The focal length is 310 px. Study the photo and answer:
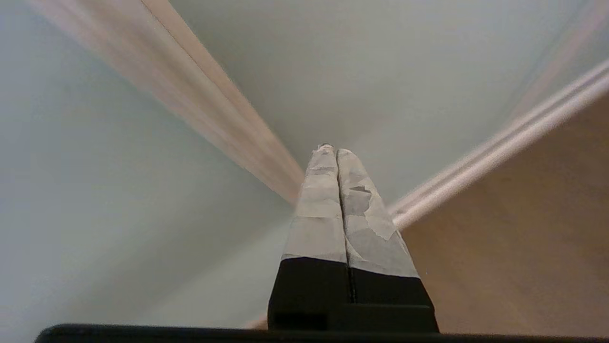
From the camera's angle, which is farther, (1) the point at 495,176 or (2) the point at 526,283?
(1) the point at 495,176

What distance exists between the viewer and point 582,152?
82.8 cm

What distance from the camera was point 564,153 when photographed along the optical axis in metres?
0.840

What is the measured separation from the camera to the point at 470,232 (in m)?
0.822

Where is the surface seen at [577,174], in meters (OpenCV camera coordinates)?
(0.727, 0.004, 0.810)

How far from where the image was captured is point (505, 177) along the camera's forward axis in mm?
853

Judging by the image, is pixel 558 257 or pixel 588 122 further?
pixel 588 122

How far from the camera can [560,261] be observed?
0.740m

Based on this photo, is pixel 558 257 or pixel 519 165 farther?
pixel 519 165

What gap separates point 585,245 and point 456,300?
1.118 feet

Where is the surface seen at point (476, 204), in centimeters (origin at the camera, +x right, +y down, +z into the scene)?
(47.6, 8.7, 84.8)

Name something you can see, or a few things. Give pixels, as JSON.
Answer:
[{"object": "matte grey-green sliding wardrobe door", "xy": [427, 62]}]

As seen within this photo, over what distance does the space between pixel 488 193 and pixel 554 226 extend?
16.7cm

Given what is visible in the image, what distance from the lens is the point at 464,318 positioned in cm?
74.6

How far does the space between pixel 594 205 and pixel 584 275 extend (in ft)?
0.610

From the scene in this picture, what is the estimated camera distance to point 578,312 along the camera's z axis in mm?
694

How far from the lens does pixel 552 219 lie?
2.562 feet
